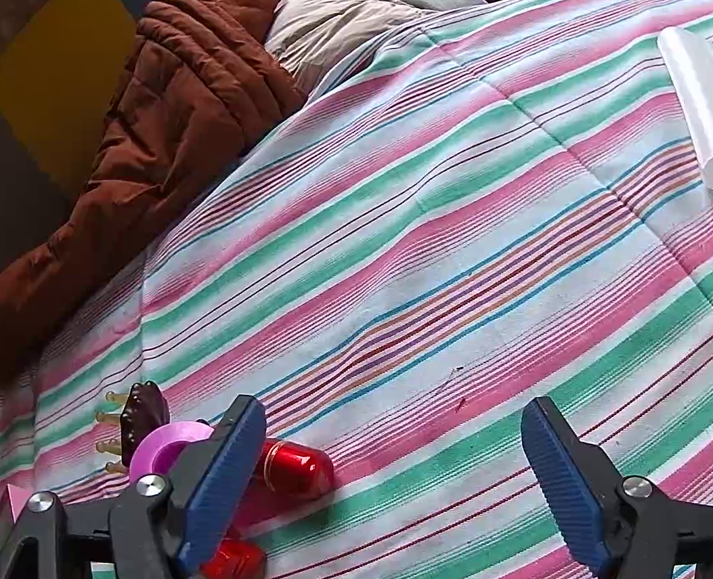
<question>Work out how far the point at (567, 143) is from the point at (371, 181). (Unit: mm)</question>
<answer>131 mm</answer>
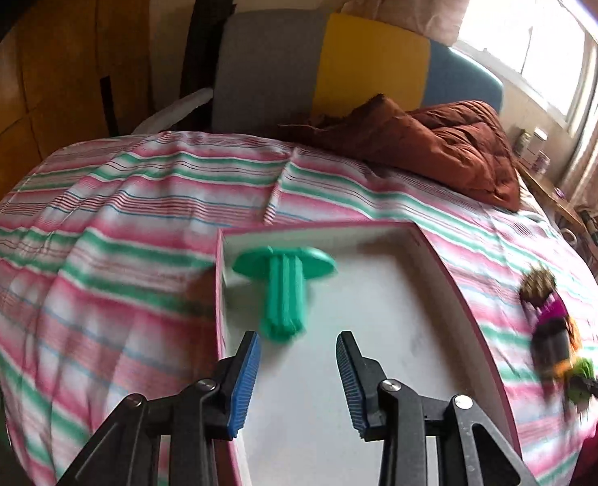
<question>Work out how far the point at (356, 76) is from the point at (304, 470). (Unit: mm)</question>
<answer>952 mm</answer>
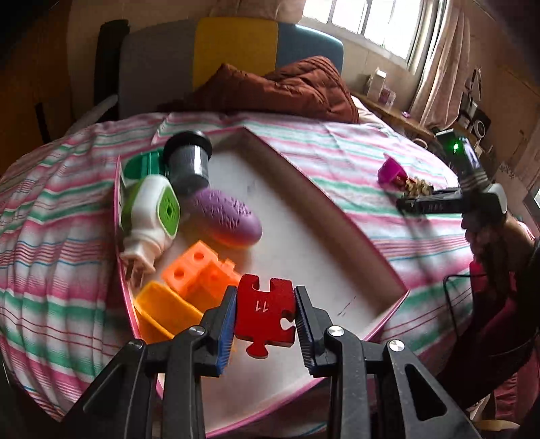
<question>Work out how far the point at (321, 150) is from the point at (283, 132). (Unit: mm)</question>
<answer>81 mm</answer>
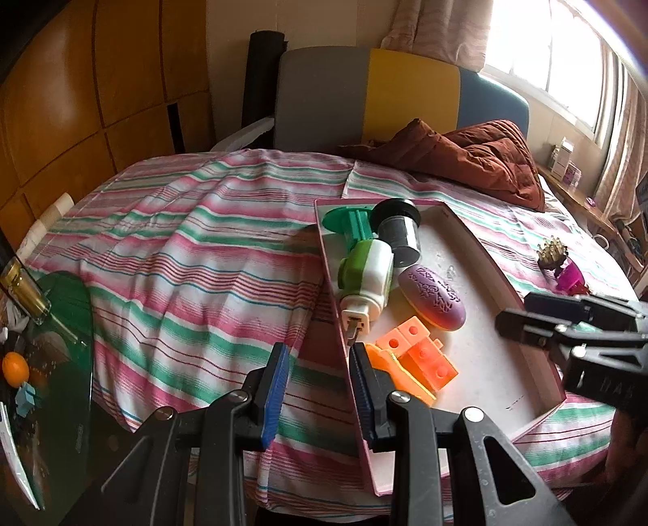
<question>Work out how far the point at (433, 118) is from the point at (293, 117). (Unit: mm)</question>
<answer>567 mm</answer>
